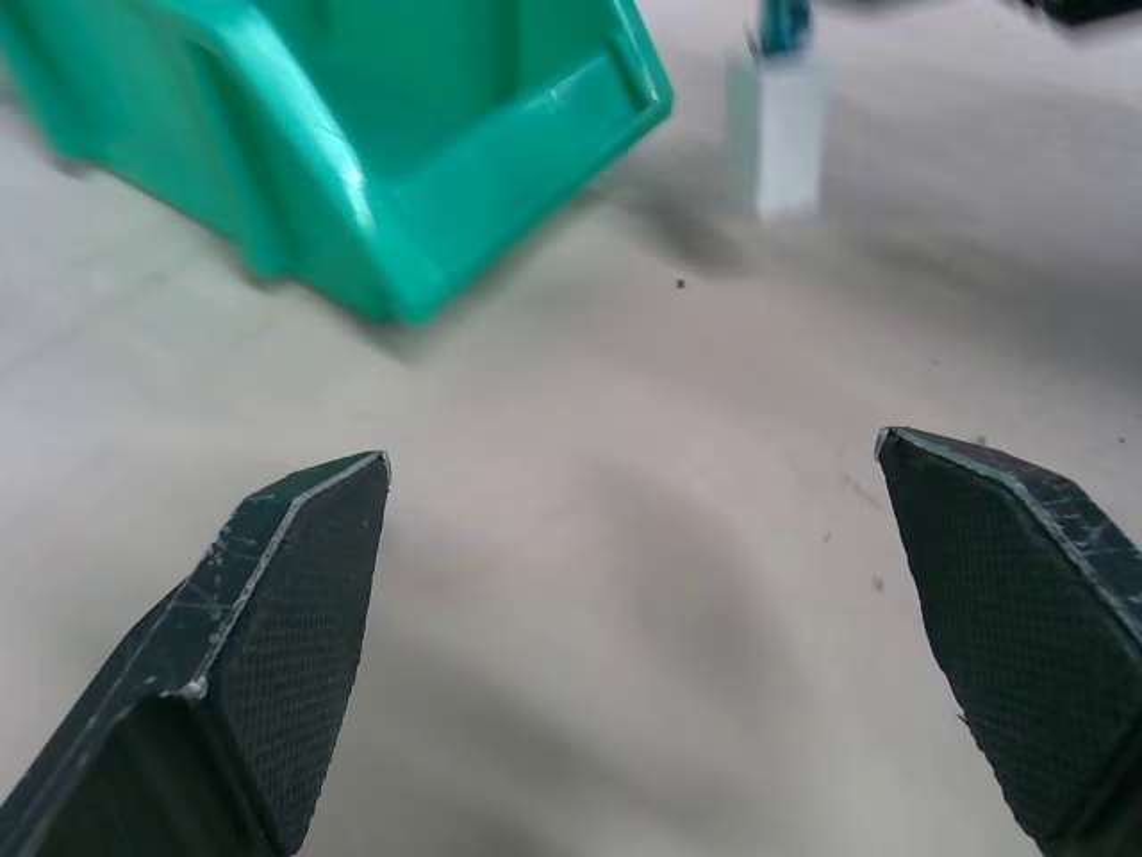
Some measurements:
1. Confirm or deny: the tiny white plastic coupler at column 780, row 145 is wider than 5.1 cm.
No.
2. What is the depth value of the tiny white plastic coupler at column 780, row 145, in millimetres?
182 mm.
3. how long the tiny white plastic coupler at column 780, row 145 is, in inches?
1.5 in.
